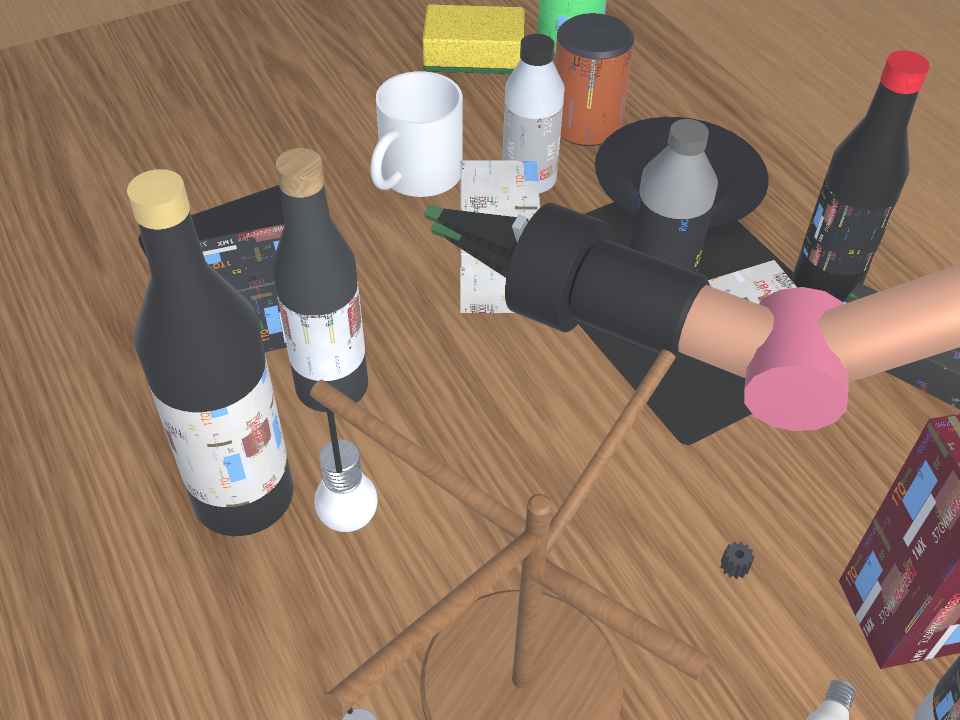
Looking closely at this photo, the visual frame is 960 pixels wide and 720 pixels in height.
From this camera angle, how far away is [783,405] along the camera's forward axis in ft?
2.12

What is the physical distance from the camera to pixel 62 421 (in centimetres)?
84.6

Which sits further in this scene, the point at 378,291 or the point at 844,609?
the point at 378,291

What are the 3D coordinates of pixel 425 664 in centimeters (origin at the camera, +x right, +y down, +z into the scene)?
(-3.6, 20.2, 70.5)

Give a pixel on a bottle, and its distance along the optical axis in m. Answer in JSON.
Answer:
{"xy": [317, 286], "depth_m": 0.748}

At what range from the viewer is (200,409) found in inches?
26.15

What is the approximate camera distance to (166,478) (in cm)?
81.3

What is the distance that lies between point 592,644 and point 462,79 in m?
0.66

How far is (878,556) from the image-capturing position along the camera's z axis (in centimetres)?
70.0

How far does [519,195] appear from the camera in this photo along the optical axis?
92.0 cm

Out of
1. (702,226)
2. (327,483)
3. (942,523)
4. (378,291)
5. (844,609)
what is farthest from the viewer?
(378,291)

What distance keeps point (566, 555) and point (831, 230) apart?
1.159 ft

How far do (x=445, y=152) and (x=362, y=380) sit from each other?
0.26 metres

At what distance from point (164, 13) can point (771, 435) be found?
84.0cm

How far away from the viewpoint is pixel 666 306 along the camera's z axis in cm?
66.4

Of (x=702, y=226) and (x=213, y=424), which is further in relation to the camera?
(x=702, y=226)

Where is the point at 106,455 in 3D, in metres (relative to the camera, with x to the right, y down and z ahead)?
(-0.290, 0.074, 0.826)

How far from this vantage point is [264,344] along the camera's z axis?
0.89m
